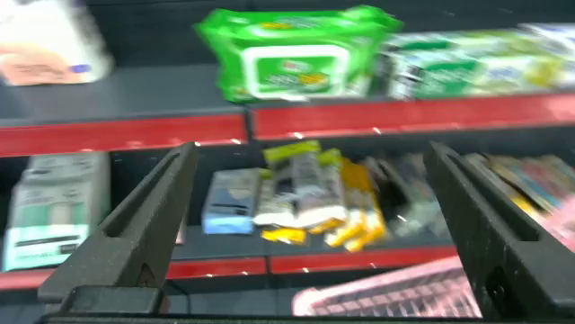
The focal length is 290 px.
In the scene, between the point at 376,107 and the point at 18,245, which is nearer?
the point at 376,107

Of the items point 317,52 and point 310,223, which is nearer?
point 317,52

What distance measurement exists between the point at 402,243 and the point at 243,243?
37.4 centimetres

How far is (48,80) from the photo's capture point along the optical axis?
1.485ft

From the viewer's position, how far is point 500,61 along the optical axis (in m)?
0.36

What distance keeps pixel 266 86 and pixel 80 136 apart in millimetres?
258

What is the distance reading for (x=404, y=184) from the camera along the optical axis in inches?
30.24

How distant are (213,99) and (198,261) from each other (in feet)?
1.50

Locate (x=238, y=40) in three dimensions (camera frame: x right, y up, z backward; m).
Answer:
(-0.050, 0.131, -0.322)

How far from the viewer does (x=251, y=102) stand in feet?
1.28

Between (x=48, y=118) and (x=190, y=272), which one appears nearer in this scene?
(x=48, y=118)

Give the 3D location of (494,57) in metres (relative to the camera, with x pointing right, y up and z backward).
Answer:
(0.262, 0.130, -0.364)

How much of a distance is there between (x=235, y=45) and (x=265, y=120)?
101 millimetres

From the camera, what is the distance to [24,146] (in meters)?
0.40

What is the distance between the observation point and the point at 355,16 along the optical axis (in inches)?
12.75

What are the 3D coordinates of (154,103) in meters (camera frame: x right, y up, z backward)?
(-0.175, 0.078, -0.402)

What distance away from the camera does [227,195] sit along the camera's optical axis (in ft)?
2.56

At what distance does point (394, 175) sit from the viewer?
78.9 centimetres

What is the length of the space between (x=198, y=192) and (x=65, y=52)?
1.581 ft

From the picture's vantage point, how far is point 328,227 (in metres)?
0.71

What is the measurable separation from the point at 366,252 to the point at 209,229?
1.251ft
